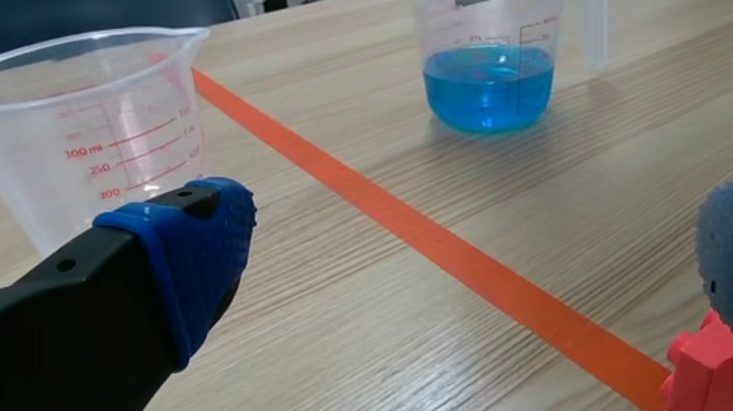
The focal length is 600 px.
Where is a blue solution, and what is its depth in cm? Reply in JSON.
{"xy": [485, 89], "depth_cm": 33.1}
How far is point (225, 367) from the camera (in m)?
0.204
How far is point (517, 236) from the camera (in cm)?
25.9
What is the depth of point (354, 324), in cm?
21.8
